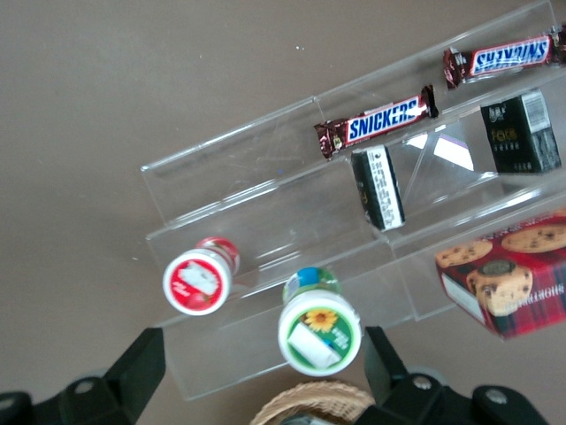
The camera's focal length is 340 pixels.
(1) What distance separates the point at <416, 364> from the camera, in centimetres? Answer in JSON.
Solution: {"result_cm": 47.1}
(2) What distance separates the point at <86, 211> from the camera, in centimetres? Answer in JSON.
Solution: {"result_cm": 45.0}
(3) What distance separates the point at <350, 131> from the camera, in centimetres? Answer in JSON.
Solution: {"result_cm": 39.0}
